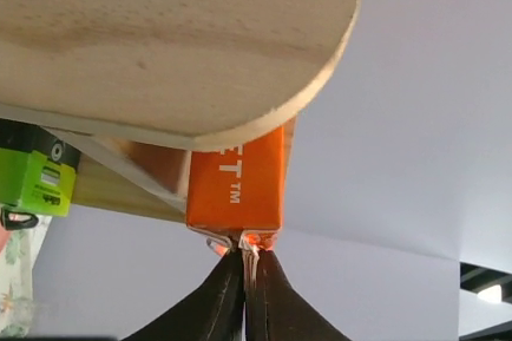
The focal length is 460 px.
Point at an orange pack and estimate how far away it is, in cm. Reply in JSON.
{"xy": [235, 198], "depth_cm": 12.7}
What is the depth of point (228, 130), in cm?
9.0
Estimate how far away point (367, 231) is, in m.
1.017
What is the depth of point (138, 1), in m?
0.093
